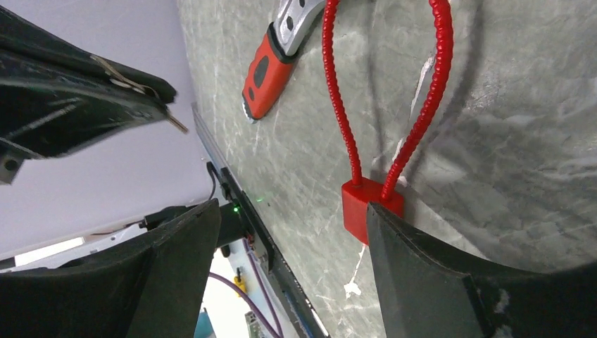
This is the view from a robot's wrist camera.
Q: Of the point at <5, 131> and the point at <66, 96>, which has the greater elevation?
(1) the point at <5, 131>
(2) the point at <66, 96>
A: (1)
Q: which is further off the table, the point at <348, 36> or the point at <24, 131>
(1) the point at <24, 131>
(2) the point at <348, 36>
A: (1)
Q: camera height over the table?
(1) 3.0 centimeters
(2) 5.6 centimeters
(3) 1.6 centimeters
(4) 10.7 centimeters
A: (4)
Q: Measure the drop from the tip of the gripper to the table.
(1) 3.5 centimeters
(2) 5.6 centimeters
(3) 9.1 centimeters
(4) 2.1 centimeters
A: (2)
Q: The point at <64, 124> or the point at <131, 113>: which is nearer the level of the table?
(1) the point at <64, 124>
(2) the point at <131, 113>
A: (2)
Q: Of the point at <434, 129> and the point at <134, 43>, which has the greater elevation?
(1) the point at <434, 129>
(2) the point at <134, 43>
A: (2)
